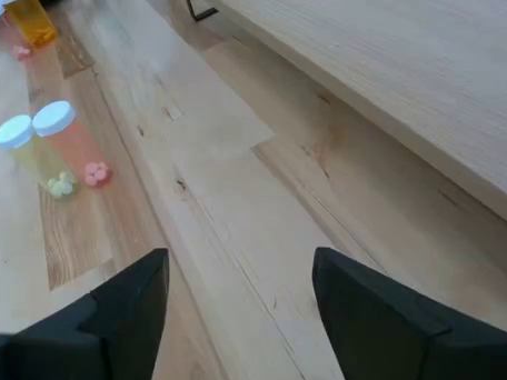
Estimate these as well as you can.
Question: If this photo were mirrored side-to-side, on which side of centre would the yellowish bottle @ (39, 160) be: left or right?
Answer: right

Question: After the wrist spins the camera 360 degrees about its viewing axis, where does the yellowish bottle @ (39, 160) appear, left or right?
Answer: left

